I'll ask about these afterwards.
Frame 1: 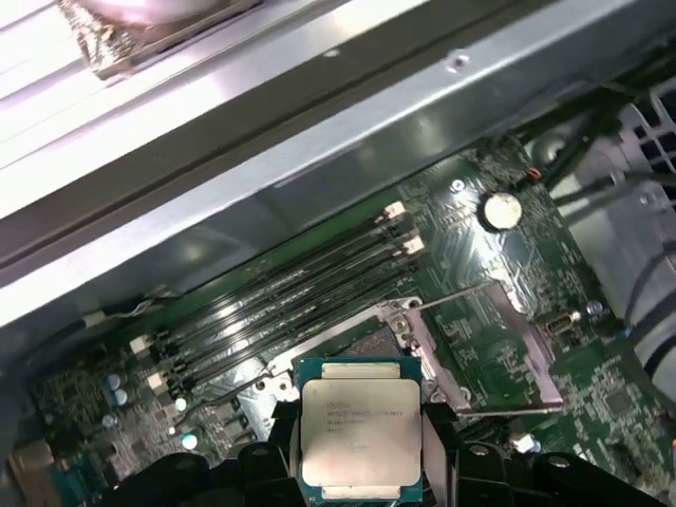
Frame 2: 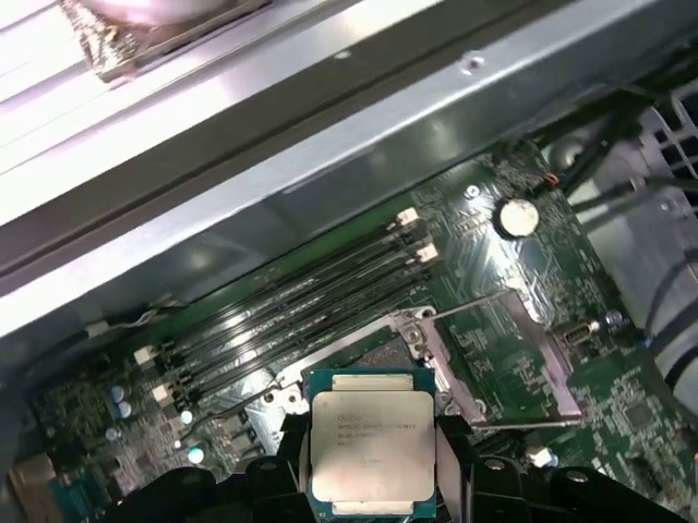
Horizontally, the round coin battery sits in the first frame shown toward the right.
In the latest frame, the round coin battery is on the right.
